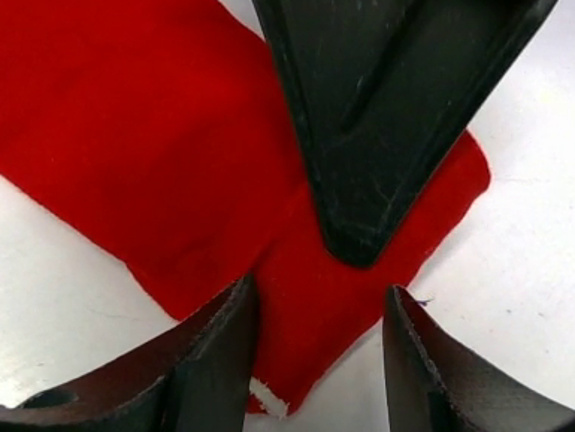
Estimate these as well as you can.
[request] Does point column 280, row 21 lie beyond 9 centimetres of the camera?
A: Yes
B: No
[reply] A
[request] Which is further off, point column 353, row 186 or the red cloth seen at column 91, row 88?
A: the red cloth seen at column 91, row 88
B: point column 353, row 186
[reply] A
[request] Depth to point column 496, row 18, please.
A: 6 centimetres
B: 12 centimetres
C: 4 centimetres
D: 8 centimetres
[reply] B
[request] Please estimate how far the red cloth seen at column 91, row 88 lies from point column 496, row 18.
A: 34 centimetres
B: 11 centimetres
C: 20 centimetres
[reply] B
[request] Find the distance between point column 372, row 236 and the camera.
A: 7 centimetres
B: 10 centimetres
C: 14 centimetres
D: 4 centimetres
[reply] C
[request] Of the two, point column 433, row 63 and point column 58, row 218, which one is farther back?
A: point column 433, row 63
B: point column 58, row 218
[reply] B
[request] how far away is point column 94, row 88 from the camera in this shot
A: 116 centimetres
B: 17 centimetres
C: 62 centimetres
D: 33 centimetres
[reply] B
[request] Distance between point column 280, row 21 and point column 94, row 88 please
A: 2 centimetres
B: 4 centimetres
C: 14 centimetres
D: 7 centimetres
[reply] D
